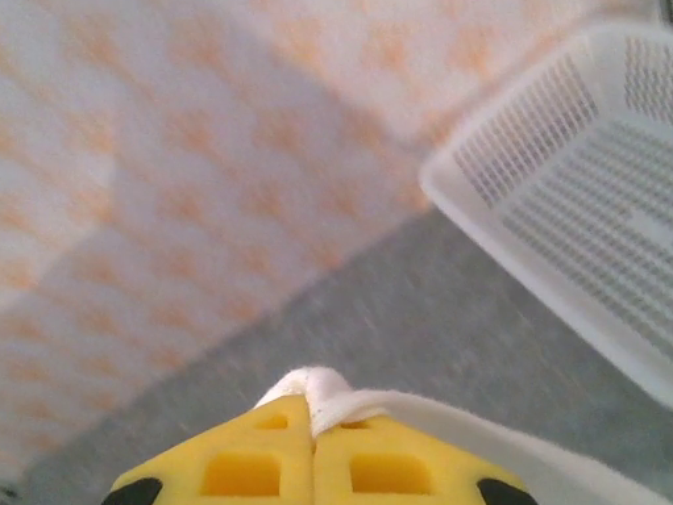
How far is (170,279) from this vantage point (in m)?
0.655

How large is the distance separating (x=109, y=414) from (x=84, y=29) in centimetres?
60.5

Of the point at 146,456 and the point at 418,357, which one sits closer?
the point at 418,357

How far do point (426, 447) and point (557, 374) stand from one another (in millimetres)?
453

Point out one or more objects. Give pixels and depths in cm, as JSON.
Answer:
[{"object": "basket", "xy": [615, 207], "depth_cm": 52.2}]

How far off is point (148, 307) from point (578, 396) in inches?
20.21

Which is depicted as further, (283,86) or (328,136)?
(328,136)

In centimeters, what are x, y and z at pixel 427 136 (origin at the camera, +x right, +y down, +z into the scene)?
(10.5, -13.6, 59.6)

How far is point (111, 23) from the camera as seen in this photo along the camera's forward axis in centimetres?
43.5

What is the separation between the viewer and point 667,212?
0.491 meters

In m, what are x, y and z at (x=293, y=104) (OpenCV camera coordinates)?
(-0.046, -0.155, 0.531)

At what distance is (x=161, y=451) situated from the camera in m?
0.705

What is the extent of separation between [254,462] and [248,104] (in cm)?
48.9

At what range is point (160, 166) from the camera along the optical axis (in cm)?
54.2

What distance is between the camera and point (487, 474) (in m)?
0.066

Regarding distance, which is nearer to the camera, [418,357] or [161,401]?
[418,357]

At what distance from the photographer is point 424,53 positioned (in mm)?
525

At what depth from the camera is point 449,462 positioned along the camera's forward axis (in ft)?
0.226
